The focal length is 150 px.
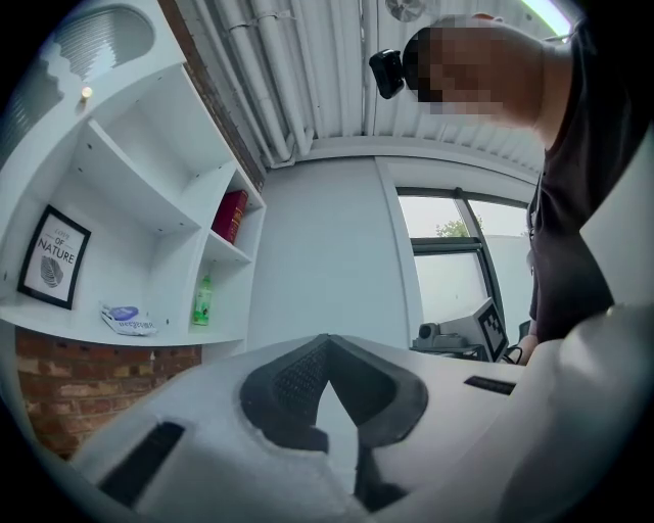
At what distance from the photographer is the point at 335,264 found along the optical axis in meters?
0.96

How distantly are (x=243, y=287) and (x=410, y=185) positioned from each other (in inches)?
70.18

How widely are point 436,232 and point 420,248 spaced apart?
32.9 cm

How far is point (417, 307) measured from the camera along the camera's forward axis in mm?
799

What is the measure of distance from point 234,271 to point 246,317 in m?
0.21

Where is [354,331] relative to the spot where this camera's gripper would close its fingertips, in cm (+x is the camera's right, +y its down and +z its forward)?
(13.8, 34.6, 69.2)

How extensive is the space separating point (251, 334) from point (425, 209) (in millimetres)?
1884

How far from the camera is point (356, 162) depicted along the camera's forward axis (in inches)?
51.23

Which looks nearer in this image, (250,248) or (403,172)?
(250,248)

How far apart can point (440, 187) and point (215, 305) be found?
2243 mm

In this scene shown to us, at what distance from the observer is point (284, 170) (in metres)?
1.37

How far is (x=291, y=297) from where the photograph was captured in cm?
90.9

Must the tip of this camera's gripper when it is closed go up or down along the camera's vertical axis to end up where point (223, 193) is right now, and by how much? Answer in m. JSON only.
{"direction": "up", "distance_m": 0.283}

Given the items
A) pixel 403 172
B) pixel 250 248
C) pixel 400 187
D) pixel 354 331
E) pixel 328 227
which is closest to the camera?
pixel 250 248

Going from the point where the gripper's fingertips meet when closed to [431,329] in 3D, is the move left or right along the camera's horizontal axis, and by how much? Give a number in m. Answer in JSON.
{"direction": "right", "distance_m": 0.126}

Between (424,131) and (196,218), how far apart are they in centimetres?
196.1

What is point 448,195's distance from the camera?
1440 millimetres

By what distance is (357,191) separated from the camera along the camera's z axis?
1160 millimetres

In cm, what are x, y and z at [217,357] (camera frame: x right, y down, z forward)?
(-48.5, 43.0, 52.5)

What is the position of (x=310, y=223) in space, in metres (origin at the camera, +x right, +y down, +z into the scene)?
(-0.126, -0.263, 1.092)

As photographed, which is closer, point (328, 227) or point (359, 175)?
point (328, 227)

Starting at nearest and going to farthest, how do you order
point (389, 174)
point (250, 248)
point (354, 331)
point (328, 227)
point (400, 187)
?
point (250, 248) < point (354, 331) < point (328, 227) < point (389, 174) < point (400, 187)

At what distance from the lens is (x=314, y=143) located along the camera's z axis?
4.173 ft

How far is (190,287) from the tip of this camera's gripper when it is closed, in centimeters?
43.1

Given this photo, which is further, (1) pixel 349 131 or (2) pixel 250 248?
(1) pixel 349 131

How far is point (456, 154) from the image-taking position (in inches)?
43.74

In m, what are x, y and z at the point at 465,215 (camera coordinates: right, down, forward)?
(1.502, -0.486, 1.319)
